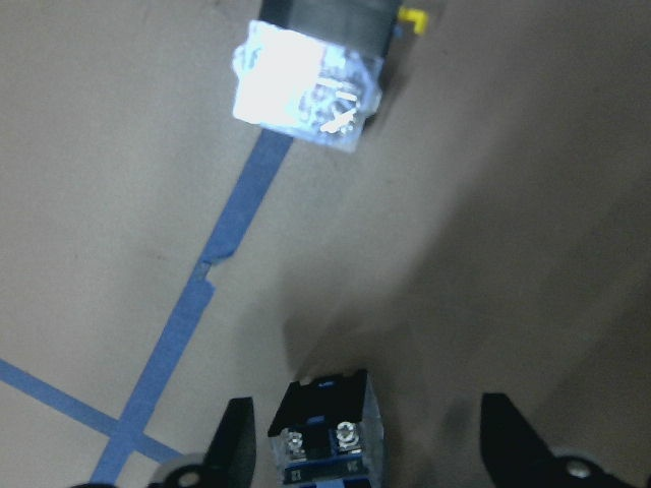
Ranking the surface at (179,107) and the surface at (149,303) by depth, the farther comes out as the surface at (149,303).
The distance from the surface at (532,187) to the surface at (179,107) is 0.112 meters.
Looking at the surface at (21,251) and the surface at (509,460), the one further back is the surface at (21,251).
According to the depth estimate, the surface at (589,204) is 0.144 meters from the camera.
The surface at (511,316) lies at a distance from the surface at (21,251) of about 0.172 meters.
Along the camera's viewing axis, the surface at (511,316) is 0.158 meters out.
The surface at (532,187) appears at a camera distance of 0.144 meters.
